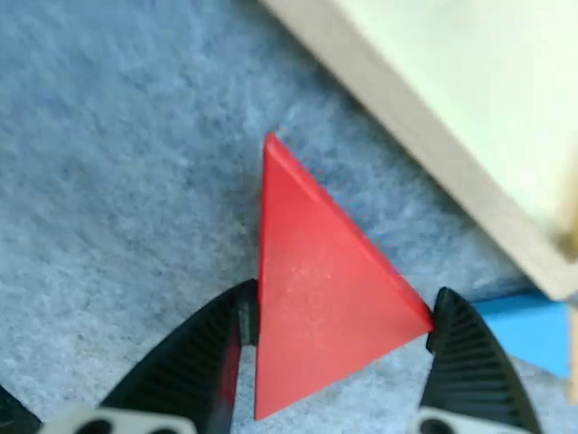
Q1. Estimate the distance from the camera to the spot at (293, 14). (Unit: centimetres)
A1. 8.0 cm

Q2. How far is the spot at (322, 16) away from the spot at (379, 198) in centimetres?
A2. 4.9 cm

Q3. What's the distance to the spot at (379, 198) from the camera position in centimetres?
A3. 11.1 cm

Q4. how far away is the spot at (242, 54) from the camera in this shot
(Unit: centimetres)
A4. 9.3 cm

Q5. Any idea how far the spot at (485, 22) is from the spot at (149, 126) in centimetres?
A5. 8.1 cm

